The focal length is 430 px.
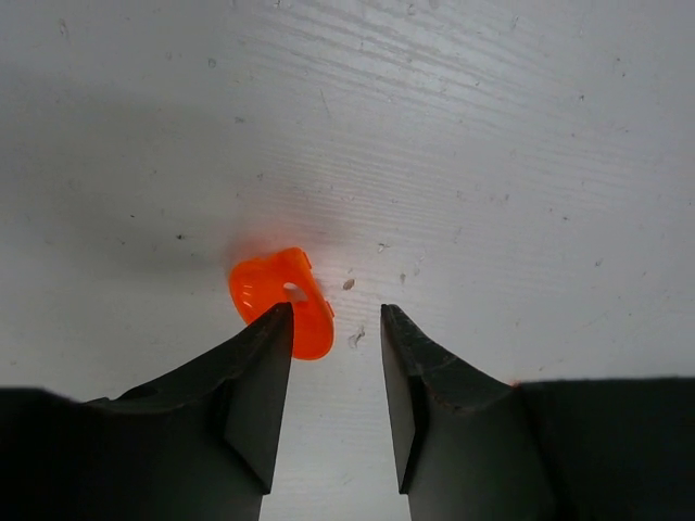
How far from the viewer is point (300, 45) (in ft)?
0.480

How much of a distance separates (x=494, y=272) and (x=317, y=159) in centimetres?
9.9

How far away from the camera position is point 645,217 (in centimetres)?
21.0

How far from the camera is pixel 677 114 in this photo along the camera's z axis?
0.193 meters

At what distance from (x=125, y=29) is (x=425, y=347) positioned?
134 millimetres

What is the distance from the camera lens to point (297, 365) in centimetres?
19.3

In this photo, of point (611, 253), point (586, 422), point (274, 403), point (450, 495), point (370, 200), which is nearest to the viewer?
point (586, 422)

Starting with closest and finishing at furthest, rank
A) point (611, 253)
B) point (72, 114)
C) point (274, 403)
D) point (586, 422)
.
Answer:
point (586, 422) → point (274, 403) → point (72, 114) → point (611, 253)

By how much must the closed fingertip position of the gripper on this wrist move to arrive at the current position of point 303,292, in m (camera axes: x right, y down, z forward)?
(-0.012, -0.006, 0.016)

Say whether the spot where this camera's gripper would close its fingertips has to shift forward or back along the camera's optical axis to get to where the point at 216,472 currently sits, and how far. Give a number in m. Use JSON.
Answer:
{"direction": "back", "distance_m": 0.080}

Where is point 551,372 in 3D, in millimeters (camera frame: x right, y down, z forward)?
(111, 59, 233)

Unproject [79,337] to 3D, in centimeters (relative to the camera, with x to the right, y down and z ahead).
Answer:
(-10.6, 2.8, 16.5)

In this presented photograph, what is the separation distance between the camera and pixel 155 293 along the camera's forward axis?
16.6cm

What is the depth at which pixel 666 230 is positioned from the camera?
21.6 cm

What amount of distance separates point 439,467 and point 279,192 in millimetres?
126

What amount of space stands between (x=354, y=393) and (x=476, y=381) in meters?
0.135

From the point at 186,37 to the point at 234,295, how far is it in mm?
92

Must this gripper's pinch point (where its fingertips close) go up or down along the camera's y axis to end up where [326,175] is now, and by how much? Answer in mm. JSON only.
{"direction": "up", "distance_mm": 52}

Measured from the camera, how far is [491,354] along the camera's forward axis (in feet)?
0.715

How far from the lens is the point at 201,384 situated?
0.079 meters

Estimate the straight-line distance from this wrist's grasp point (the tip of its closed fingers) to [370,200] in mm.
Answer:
51

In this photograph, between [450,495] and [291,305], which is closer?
[450,495]

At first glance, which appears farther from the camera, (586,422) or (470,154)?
(470,154)

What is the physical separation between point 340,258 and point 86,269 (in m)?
0.097

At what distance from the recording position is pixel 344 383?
20.3cm

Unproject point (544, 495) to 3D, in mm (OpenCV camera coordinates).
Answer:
(15, 18, 32)
